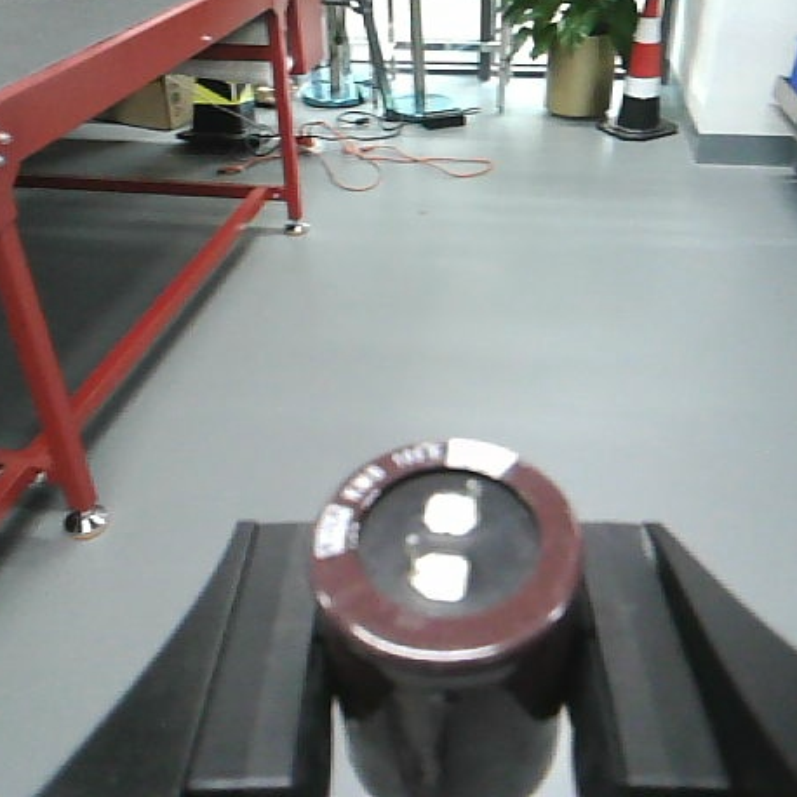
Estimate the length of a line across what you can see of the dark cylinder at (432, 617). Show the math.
Real size: about 2.7 cm
Edge pixels: (321, 617), (569, 617)
Size in the image = 569 - 321 = 248 px
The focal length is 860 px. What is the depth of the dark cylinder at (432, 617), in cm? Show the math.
Depth = focal length * real size / size in the image = 860 * 2.7 / 248 = 9.4 cm
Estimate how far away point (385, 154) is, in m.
3.328
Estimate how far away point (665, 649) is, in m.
0.094
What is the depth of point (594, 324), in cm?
221.7
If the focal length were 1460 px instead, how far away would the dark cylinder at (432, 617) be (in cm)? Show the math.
Depth = focal length * real size / size in the image = 1460 * 2.7 / 248 = 15.9 cm
